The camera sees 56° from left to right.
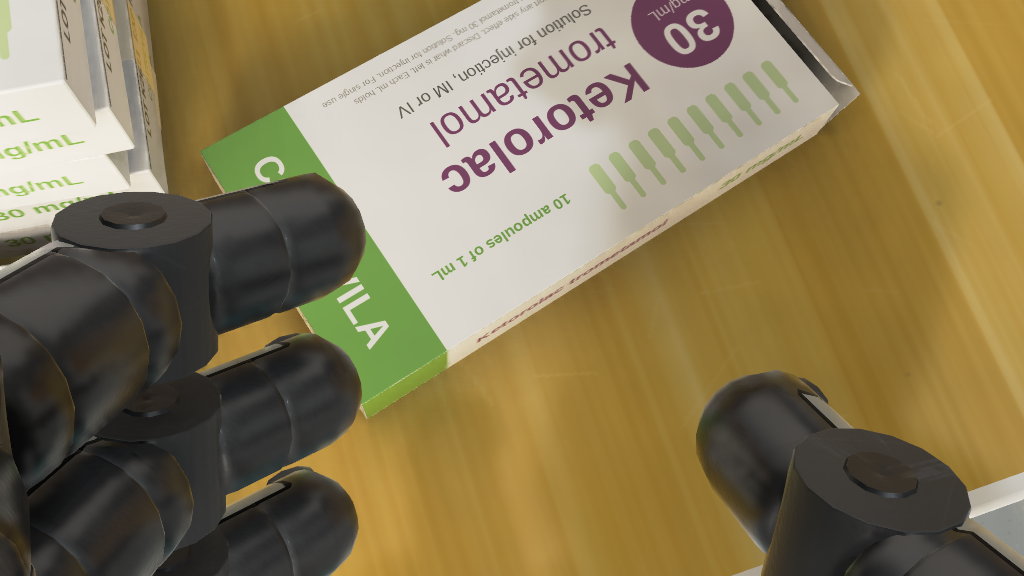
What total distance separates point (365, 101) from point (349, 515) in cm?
13.3

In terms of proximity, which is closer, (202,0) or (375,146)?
(375,146)

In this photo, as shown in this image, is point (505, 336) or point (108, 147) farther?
point (505, 336)

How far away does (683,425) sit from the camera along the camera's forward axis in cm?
24.1

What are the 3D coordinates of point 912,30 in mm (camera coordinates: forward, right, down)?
(283, 117, -75)

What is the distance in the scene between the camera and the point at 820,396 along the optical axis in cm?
13.3

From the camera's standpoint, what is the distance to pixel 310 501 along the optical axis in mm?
136

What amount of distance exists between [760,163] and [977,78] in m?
0.076

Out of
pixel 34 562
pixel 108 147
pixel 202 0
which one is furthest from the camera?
pixel 202 0

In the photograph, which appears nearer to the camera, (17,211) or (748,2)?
(17,211)

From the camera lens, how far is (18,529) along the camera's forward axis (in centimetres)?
6.7

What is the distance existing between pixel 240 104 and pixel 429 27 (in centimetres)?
5.6

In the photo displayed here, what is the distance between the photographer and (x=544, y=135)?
0.806 ft

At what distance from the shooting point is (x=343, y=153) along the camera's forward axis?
240 mm

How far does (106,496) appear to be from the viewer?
0.099 m

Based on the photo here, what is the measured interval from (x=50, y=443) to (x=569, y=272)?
16.2 cm

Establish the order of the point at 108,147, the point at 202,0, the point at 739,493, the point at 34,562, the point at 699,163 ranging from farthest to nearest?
the point at 202,0 → the point at 699,163 → the point at 108,147 → the point at 739,493 → the point at 34,562

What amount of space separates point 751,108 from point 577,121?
0.150 ft

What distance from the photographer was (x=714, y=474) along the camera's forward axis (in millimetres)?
127

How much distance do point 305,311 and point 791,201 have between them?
13.2 cm

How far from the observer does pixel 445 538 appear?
229mm

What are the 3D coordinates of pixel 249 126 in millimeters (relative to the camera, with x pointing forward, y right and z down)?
(241, -65, -40)

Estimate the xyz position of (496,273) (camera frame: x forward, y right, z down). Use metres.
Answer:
(0.233, -0.004, -0.003)
